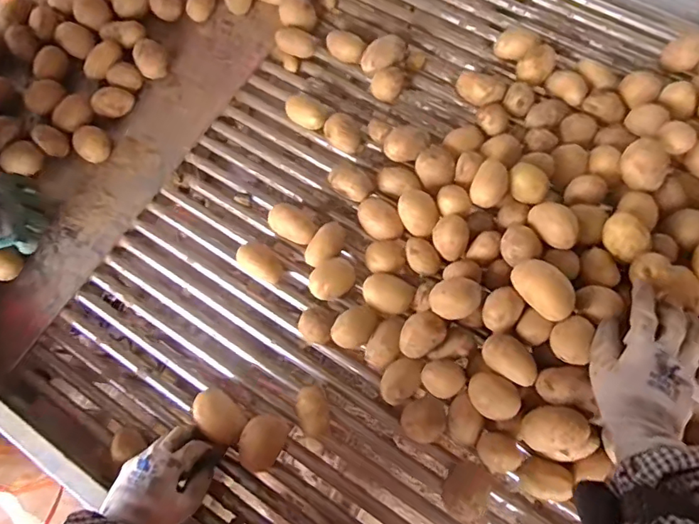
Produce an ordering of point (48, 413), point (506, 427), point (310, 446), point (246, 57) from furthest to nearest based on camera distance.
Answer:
point (310, 446)
point (246, 57)
point (48, 413)
point (506, 427)

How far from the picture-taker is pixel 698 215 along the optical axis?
58.9 centimetres

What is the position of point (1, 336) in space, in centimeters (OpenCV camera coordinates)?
(-47.4, 10.2, 67.6)

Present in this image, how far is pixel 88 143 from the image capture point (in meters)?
0.731

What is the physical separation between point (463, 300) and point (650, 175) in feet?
0.893

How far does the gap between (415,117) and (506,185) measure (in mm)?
186

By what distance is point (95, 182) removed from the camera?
73.5 cm

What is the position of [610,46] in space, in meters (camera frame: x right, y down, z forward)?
(0.387, -0.320, 0.734)

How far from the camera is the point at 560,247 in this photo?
1.864 ft

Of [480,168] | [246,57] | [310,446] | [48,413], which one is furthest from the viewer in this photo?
[310,446]

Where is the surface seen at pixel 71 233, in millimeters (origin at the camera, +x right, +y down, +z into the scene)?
(-400, -41, 715)

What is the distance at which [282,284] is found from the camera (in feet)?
2.172

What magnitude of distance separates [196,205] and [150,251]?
0.092 m

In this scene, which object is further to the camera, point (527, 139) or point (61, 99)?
point (61, 99)

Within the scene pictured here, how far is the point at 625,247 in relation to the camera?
1.833 feet

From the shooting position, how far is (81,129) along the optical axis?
0.733 meters

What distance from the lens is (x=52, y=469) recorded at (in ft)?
1.850

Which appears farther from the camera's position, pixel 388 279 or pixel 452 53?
pixel 452 53

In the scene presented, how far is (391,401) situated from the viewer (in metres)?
0.584

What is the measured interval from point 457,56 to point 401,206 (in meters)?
0.289

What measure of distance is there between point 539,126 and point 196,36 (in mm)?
548

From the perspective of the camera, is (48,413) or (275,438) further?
(48,413)

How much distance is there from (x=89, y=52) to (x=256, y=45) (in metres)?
0.261
